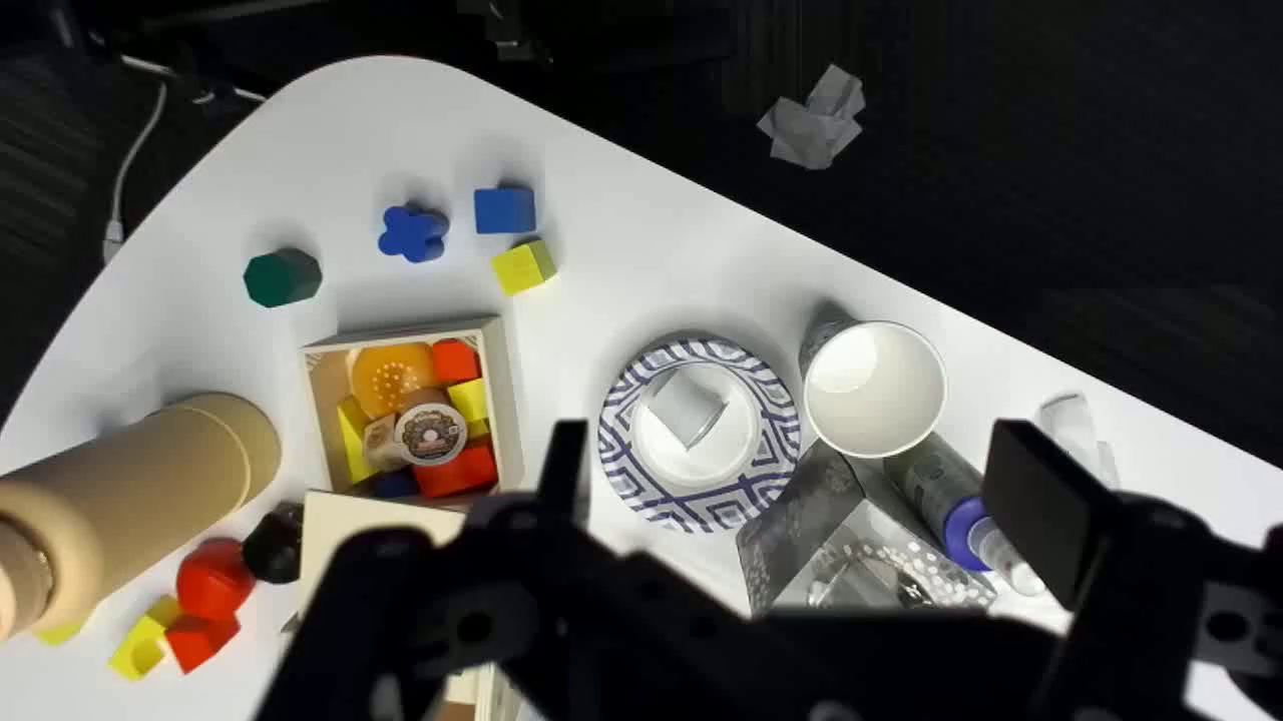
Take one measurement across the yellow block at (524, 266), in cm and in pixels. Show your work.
Real size ~ 4.2 cm
Edge pixels: (498, 278), (550, 255)
Size in the image = sqrt((550 - 498)**2 + (278 - 255)**2) = 57 px
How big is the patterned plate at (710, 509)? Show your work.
Real size ~ 14.8 cm
Edge pixels: (616, 381), (780, 490)
Size in the image = sqrt((780 - 616)**2 + (490 - 381)**2) = 197 px
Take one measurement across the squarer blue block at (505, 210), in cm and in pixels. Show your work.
Real size ~ 4.1 cm
Edge pixels: (475, 210), (534, 210)
Size in the image = 534 - 475 = 59 px
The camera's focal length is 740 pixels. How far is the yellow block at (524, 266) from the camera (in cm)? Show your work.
Distance = focal length * real size / size in the image = 740 * 4.2 / 57 = 54.5 cm
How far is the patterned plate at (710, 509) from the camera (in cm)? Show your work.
Distance = focal length * real size / size in the image = 740 * 14.8 / 197 = 55.6 cm
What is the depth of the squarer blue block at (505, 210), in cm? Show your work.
Distance = focal length * real size / size in the image = 740 * 4.1 / 59 = 51.4 cm
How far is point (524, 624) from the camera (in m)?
0.117
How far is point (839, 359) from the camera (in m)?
0.537
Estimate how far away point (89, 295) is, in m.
0.571
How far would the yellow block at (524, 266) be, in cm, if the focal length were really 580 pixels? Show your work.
Distance = focal length * real size / size in the image = 580 * 4.2 / 57 = 42.7 cm
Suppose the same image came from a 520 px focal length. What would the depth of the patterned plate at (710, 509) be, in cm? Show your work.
Distance = focal length * real size / size in the image = 520 * 14.8 / 197 = 39.1 cm
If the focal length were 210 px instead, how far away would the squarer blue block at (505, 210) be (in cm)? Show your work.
Distance = focal length * real size / size in the image = 210 * 4.1 / 59 = 14.6 cm
